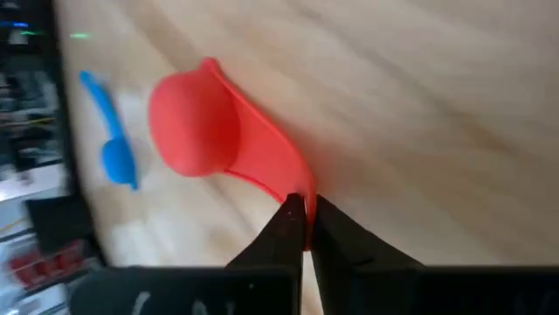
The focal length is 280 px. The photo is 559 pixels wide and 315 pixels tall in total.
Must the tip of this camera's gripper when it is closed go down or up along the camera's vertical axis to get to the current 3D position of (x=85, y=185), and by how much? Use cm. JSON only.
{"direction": "down", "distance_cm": 3.1}

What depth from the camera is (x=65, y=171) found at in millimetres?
557

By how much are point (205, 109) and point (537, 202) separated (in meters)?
0.117

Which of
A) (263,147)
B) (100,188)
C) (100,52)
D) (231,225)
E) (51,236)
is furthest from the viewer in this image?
(51,236)

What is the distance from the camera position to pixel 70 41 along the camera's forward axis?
0.360 m

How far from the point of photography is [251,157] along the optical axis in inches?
5.36

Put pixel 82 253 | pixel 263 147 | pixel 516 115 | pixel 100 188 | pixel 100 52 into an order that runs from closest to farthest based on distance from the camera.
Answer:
1. pixel 516 115
2. pixel 263 147
3. pixel 100 52
4. pixel 100 188
5. pixel 82 253

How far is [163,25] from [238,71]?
7.9 cm

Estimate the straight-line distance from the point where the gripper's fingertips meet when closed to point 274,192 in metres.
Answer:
0.025

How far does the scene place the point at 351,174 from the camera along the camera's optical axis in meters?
0.100

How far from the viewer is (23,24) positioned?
383mm

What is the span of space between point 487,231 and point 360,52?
0.061 meters

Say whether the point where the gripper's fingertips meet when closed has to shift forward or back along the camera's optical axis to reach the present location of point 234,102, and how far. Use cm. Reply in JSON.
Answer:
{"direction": "forward", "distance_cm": 2.7}

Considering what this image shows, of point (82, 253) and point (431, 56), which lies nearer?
point (431, 56)

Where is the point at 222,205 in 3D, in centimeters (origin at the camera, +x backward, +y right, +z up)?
(-17.3, -3.6, -2.7)

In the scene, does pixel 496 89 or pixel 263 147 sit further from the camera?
pixel 263 147

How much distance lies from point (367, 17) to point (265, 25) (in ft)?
0.147

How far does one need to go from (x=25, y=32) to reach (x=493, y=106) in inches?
21.38

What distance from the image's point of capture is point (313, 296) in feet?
0.429

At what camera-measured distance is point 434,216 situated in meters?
0.083

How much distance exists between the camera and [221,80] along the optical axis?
5.47 inches

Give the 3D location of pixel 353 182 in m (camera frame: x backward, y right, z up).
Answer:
(-0.100, 0.025, -0.008)

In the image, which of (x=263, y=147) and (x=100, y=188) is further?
(x=100, y=188)

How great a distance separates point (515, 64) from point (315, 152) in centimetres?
6.4

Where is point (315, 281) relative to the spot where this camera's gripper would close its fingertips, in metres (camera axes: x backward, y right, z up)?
(-0.018, 0.005, -0.036)

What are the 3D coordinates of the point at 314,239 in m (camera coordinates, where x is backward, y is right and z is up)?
(-0.092, 0.011, -0.026)

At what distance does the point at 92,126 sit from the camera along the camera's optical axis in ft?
1.265
